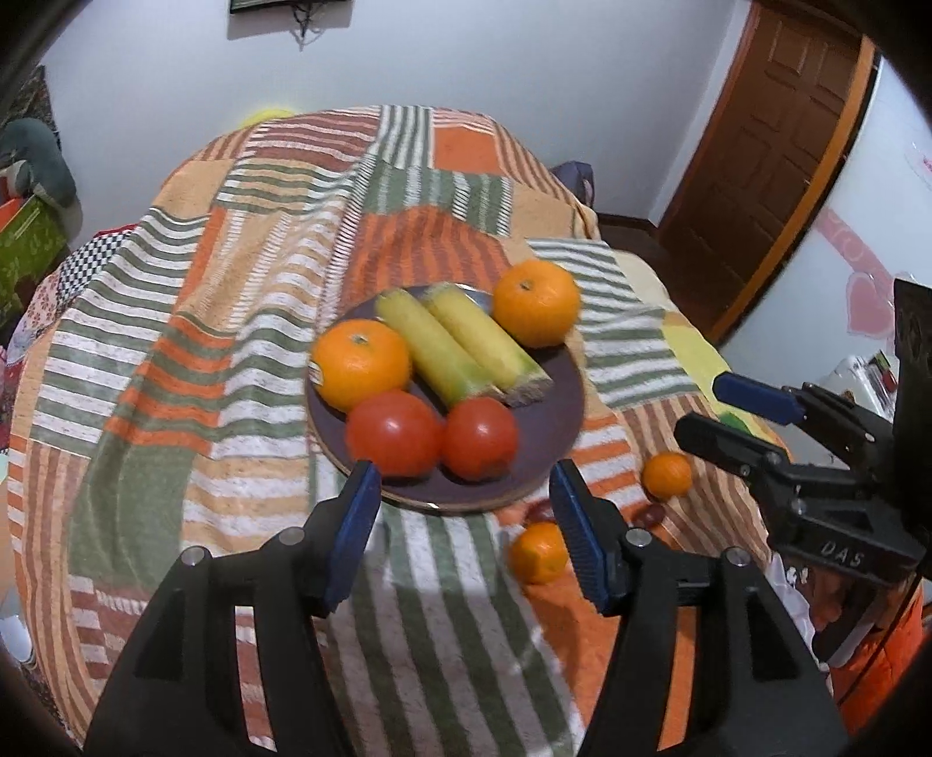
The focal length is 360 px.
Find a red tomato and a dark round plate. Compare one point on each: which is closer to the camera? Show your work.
Red tomato: at (393, 430), depth ~ 16.8 cm
Dark round plate: at (548, 424), depth ~ 23.4 cm
Compare the depths: 16.8 < 23.4
Answer: red tomato
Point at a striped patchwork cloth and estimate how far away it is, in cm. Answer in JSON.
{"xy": [169, 435], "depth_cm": 17.5}
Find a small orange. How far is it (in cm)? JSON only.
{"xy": [360, 358], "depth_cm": 19.8}
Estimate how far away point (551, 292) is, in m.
0.24
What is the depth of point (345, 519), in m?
0.08
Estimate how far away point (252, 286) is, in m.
0.28
